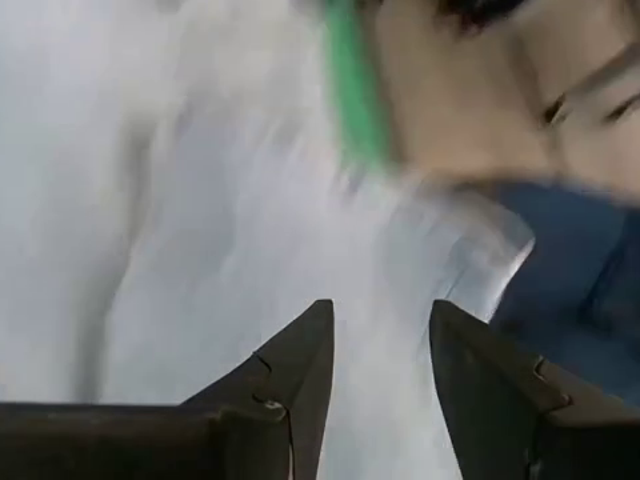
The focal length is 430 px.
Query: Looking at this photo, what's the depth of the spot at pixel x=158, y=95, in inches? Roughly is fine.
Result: Maybe 9 in.
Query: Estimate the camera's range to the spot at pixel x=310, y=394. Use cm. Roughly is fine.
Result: Close to 7 cm.
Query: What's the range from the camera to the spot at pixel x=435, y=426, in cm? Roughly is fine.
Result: Its depth is about 23 cm.
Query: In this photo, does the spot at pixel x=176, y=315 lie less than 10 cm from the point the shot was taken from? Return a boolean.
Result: False
